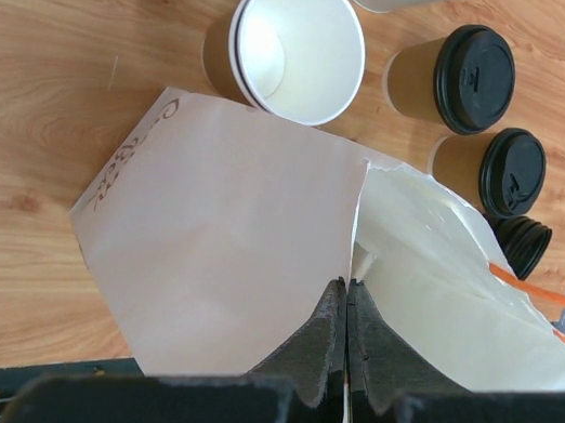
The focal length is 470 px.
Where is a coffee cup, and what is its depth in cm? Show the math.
Location: (449, 75)
Edge pixels: (395, 108), (513, 62)
Size in pixels = √((513 - 395)² + (108 - 62)²) = 127 px
True size ≈ 11.1 cm
Depth = focal length × true size / size in pixels = 470 × 11.1 / 127 = 41.1 cm
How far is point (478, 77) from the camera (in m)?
0.389
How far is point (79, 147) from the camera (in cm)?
31.5
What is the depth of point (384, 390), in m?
0.071
